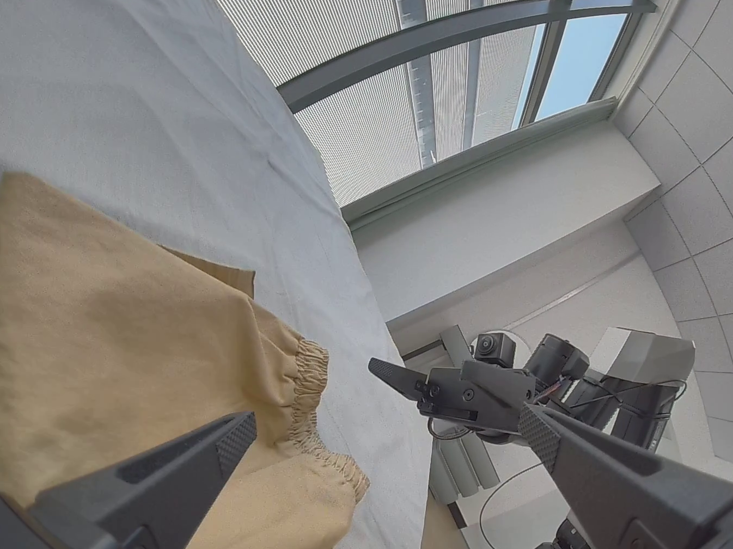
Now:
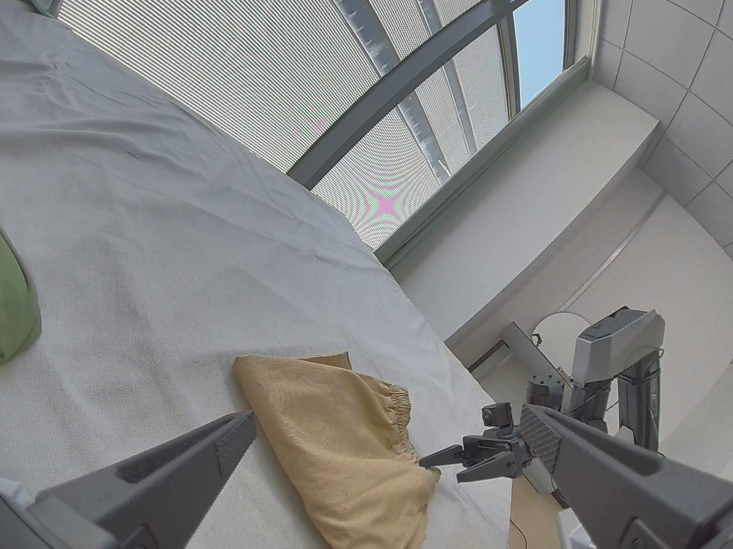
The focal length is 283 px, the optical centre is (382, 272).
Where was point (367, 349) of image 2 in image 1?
[292, 289]
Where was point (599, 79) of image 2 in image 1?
[619, 124]
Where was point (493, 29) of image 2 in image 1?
[540, 28]
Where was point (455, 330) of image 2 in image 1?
[398, 315]
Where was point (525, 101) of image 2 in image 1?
[540, 116]
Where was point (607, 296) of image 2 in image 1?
[553, 329]
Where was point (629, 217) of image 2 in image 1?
[597, 262]
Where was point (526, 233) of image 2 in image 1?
[498, 242]
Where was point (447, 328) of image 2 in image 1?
[391, 310]
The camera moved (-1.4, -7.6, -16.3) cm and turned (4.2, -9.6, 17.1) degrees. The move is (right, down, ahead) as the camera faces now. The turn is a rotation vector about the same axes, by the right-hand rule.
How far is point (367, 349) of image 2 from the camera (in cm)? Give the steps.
Match in image 1: (292, 289)
Lens distortion: small
Corrected for the turn = (292, 289) rotated by (-4.2, 9.6, -17.1) degrees = (352, 327)
Disparity in y = 327 - 349 = -22 px
Pixels from centre = 327 - 272 = 55 px
Depth = (focal length * move down - pixels from centre * move ahead) / disparity = (283 * (-7.6) - 55 * (-16.3)) / (-22) = (-2150.8 - (-896.5)) / (-22) = -1254.3 / (-22) = 57.0 cm
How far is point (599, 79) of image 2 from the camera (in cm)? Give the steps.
Match in image 1: (619, 124)
Lens distortion: too large to triangulate
Estimated depth: about 191.6 cm
